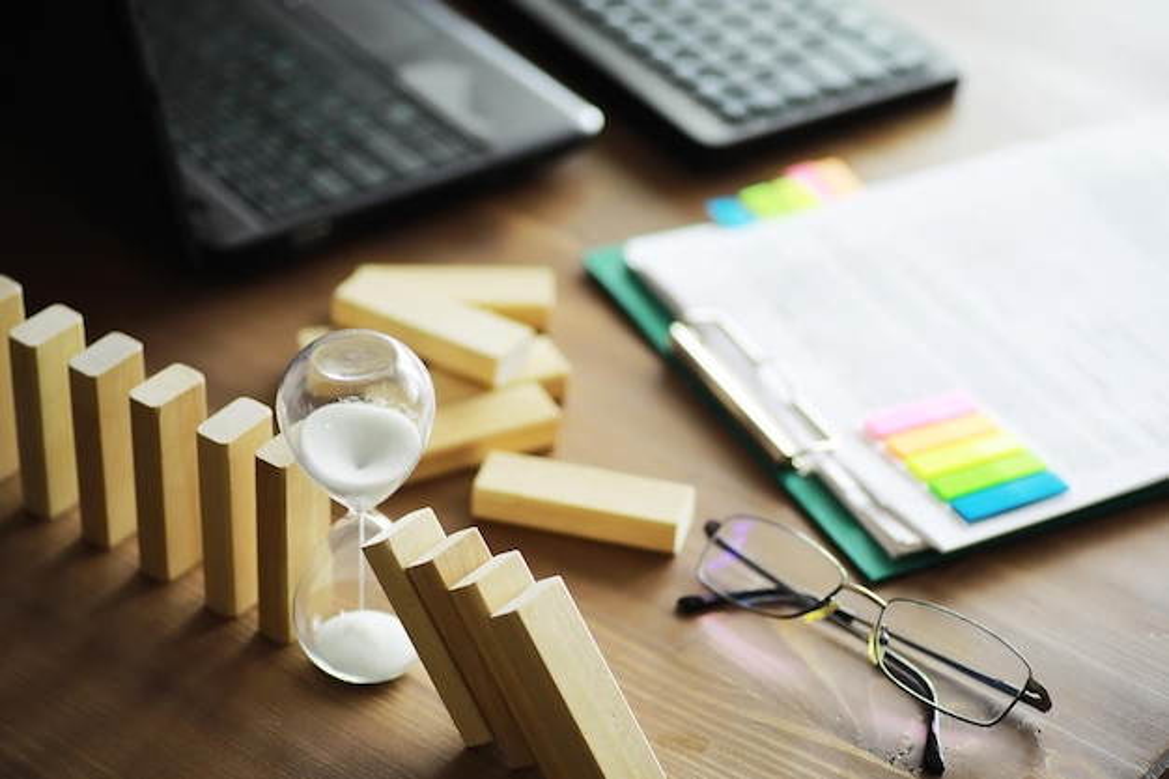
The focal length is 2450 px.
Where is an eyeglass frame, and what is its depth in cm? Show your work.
Location: (871, 630)
Edge pixels: (703, 552), (1046, 708)
Size in the image = √((1046 − 703)² + (708 − 552)²) = 377 px
Real size ≈ 12.3 cm
Distance = focal length × real size / size in the image = 2450 × 12.3 / 377 = 79.9 cm
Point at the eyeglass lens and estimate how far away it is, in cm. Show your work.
Location: (951, 660)
Edge pixels: (882, 617), (1016, 699)
Size in the image = √((1016 − 882)² + (699 − 617)²) = 157 px
Real size ≈ 5.2 cm
Distance = focal length × real size / size in the image = 2450 × 5.2 / 157 = 81.1 cm
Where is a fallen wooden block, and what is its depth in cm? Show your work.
Location: (464, 634)
Edge pixels: (437, 544), (514, 766)
Size in the image = √((514 − 437)² + (766 − 544)²) = 235 px
Real size ≈ 7.0 cm
Distance = focal length × real size / size in the image = 2450 × 7.0 / 235 = 73.0 cm
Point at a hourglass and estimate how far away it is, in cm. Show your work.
Location: (359, 467)
Edge pixels: (352, 680), (355, 329)
Size in the image = √((355 − 352)² + (680 − 329)²) = 351 px
Real size ≈ 10.4 cm
Distance = focal length × real size / size in the image = 2450 × 10.4 / 351 = 72.6 cm
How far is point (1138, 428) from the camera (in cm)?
89.8
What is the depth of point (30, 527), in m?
0.83
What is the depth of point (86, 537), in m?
0.82
